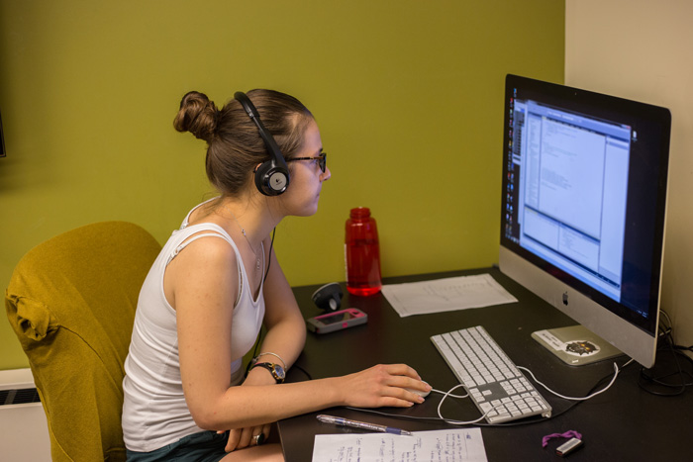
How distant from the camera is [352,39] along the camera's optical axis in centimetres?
178

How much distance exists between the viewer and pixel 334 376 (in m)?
1.35

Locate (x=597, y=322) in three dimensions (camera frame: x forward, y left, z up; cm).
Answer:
(127, -48, -17)

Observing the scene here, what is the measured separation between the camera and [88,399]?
1.32m

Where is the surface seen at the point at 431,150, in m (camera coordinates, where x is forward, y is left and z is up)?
(1.91, -0.24, 0.23)

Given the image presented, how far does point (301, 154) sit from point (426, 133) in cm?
66

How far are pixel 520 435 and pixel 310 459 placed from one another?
0.35m

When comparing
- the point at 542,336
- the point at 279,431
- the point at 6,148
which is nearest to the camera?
the point at 279,431

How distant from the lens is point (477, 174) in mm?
1955

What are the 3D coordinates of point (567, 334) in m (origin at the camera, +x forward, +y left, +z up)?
(1.43, -0.48, -0.22)

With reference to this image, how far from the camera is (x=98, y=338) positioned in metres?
1.35

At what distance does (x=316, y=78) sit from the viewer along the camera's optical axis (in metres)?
1.79

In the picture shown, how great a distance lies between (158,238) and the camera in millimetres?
1841

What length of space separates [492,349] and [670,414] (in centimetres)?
36

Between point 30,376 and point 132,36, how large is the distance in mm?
974

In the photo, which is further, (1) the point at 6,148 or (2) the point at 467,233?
(2) the point at 467,233

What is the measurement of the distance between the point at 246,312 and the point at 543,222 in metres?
0.67

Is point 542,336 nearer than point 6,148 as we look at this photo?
Yes

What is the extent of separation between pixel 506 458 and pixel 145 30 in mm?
1334

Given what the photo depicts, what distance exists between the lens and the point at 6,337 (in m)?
1.83

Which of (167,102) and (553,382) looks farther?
(167,102)

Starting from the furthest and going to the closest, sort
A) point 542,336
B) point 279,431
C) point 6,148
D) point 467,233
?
point 467,233
point 6,148
point 542,336
point 279,431

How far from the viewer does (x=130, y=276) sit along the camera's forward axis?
1523 mm
